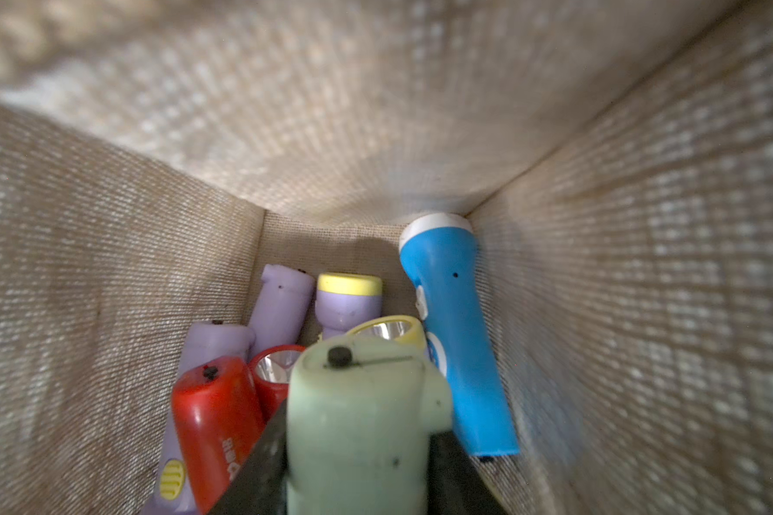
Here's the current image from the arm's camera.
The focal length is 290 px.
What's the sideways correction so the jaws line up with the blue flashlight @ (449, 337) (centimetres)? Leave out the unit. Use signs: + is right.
4.0
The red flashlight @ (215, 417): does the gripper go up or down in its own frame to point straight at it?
down
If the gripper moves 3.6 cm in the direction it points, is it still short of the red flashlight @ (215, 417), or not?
No.
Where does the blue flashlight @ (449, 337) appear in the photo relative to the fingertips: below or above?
Above.
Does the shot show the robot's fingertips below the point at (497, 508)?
No.
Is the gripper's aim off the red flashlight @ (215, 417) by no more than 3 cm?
No.
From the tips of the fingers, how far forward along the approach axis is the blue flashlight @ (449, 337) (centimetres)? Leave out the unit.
4.1
